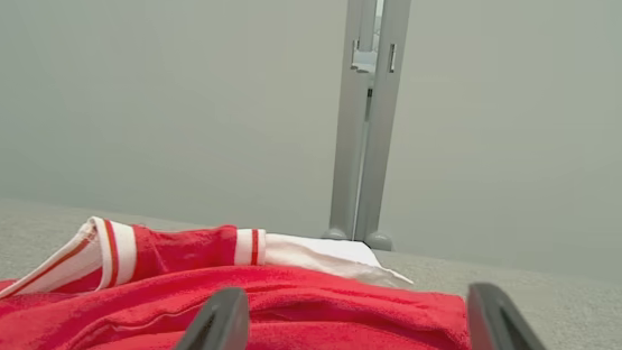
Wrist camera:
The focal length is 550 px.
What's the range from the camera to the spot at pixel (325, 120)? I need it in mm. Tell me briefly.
The range from the camera to the spot at pixel (325, 120) is 772 mm.
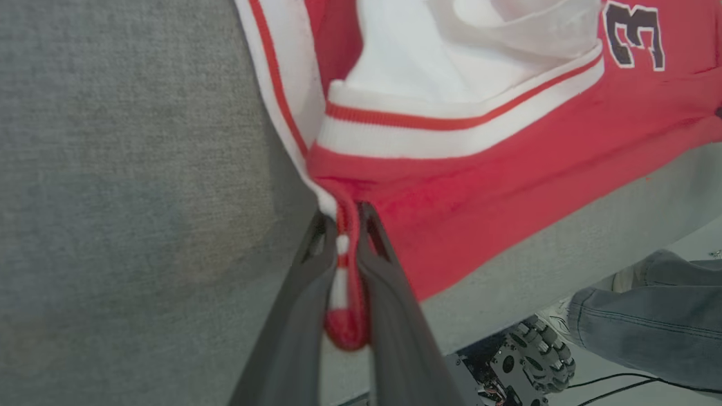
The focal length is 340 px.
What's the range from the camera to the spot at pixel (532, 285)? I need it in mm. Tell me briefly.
The range from the camera to the spot at pixel (532, 285) is 211 mm.
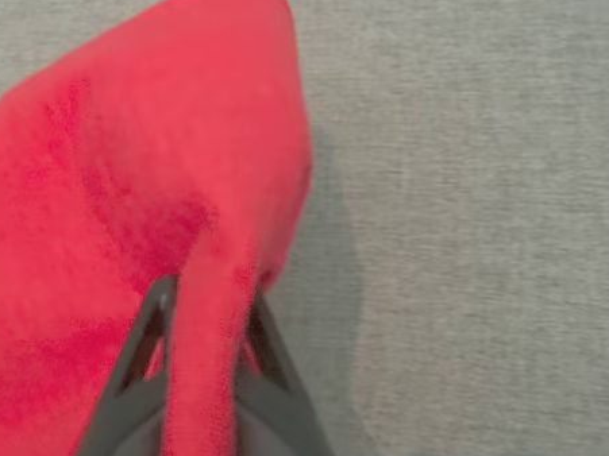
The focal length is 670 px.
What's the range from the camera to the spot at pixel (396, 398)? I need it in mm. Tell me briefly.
The range from the camera to the spot at pixel (396, 398) is 167 mm.
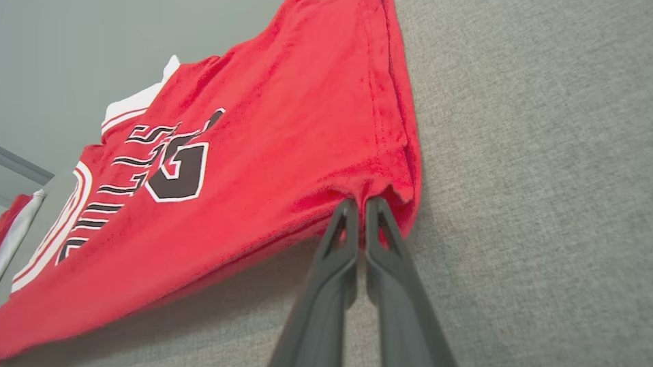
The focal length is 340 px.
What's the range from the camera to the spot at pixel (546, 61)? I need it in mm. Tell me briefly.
The range from the camera to the spot at pixel (546, 61) is 152 mm.
